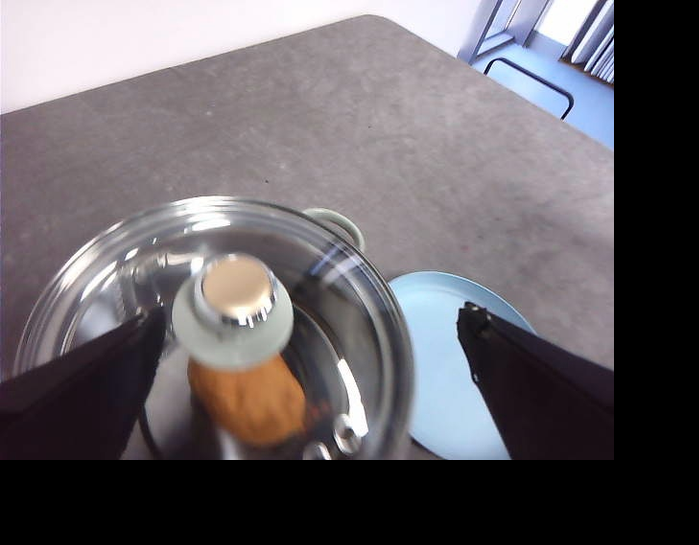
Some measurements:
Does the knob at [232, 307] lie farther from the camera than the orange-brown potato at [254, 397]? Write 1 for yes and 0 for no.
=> 0
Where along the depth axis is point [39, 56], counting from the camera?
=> 0.564 m.
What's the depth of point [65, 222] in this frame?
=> 0.482 m.
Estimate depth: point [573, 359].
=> 0.094 m.
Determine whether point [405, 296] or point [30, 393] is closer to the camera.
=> Point [30, 393].
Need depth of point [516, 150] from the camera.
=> 0.747 m.
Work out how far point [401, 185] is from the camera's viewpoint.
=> 0.632 m.
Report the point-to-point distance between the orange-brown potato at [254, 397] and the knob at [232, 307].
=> 0.090 m.
